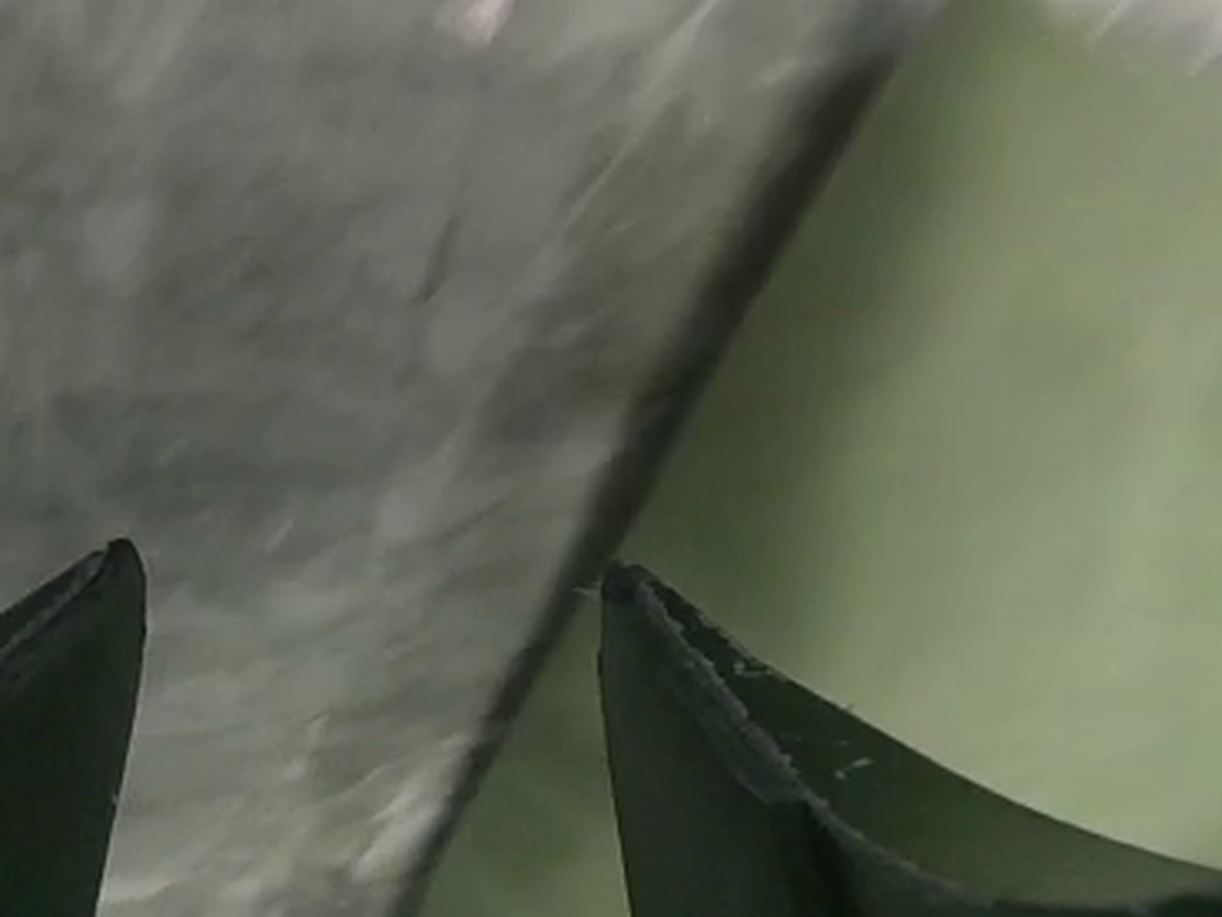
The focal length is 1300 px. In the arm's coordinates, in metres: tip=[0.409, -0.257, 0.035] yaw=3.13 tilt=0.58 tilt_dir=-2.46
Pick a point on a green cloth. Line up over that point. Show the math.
Green cloth: at (1077, 463)
Spot straight below the gripper: (305, 501)
Offset right in the image ≈ 0.091 m
Offset up in the image ≈ 0.003 m
Image right, in the arm's axes = (cos(yaw), sin(yaw)) = (cos(3.13), sin(3.13)) = (-1.000, 0.012)
Image up, in the arm's axes = (-sin(yaw), cos(yaw)) = (-0.012, -1.000)
Move = offset right * image right + offset up * image up = 0.091 * (-1.000, 0.012) + 0.003 * (-0.012, -1.000) = (-0.091, -0.002) m
Target = tip + move = (0.409, -0.257) + (-0.091, -0.002) = (0.318, -0.259) m
Length of the move = sqrt((-0.091)^2 + (-0.002)^2) = 0.091 m
Already lined up (within 0.02 m)? 0.091 >= 0.02, so no
